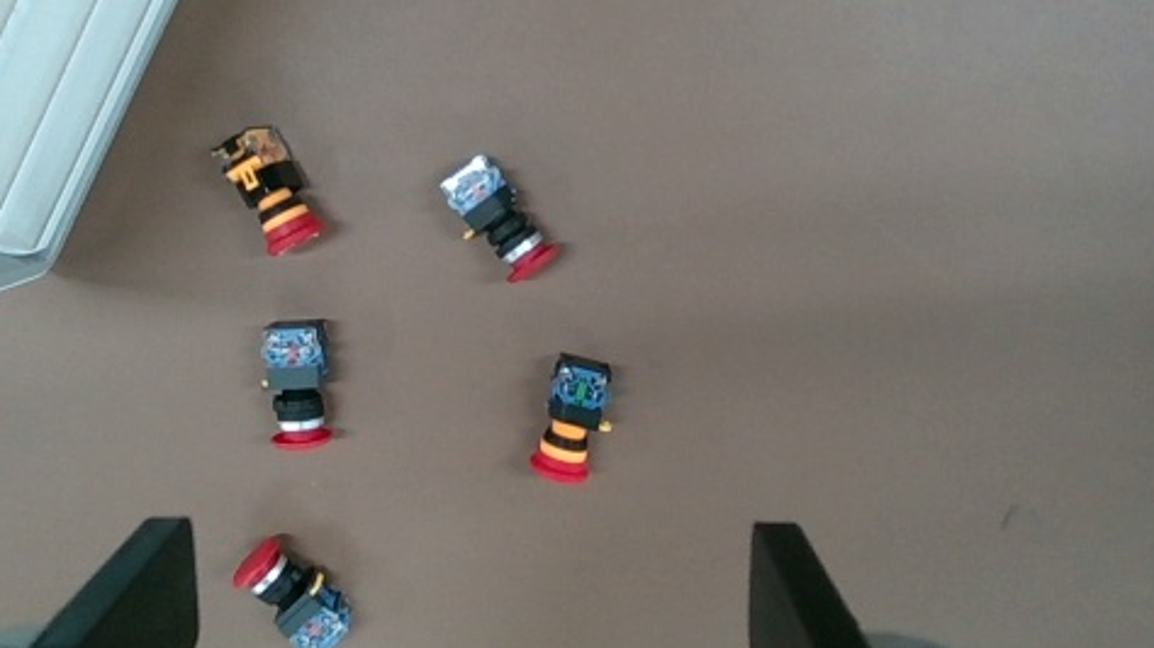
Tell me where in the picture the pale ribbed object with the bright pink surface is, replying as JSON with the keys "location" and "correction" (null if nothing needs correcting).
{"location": "top left corner", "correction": "The ribbed object is pale bluish-white, not bright pink."}

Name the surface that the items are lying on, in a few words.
A plain, brownish-grey flat surface

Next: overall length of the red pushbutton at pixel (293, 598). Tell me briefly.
In real life, the red pushbutton at pixel (293, 598) is about 8.1 cm long.

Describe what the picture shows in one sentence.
Seen from above between two dark gripper fingers, five red-capped pushbutton switches lie scattered on a plain brownish surface, with part of a pale ribbed object in the top left corner.

